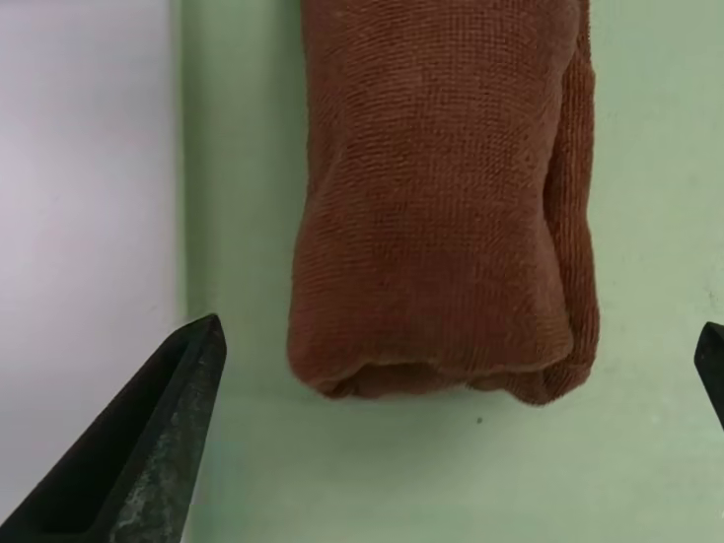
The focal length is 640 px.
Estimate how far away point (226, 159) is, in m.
0.198
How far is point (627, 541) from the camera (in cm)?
19.5
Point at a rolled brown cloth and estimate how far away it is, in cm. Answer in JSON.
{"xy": [445, 197], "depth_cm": 13.1}
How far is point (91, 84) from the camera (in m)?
0.203
